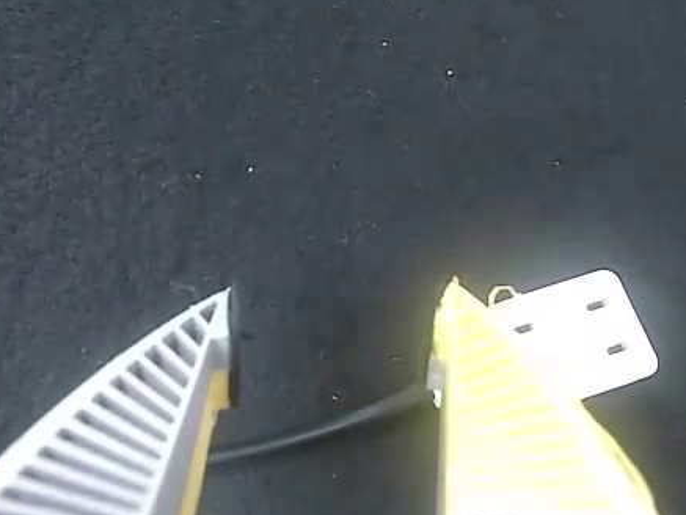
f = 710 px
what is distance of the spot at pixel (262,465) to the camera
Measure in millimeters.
Around 181 mm.
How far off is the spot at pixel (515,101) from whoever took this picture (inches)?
Somewhere near 9.2 in.
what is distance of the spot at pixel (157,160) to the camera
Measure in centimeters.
That's 20.5 cm.
